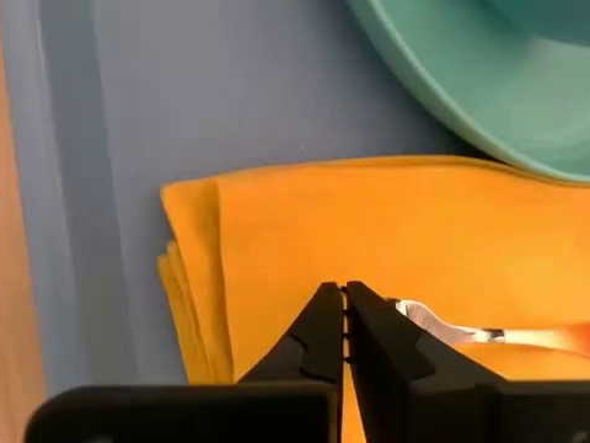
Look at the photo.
Camera-to-orange napkin located at (420, 257) range? approximately 15.1 cm
Find the depth of the point at (188, 169). approximately 13.7 cm
I want to know how far the point at (341, 100) is from the camera. approximately 16.0 cm
How far is the point at (264, 314) from where the picture was taken? approximately 12.8 cm
Tell me: the point at (416, 35) or the point at (149, 167), which is nearer the camera? the point at (149, 167)
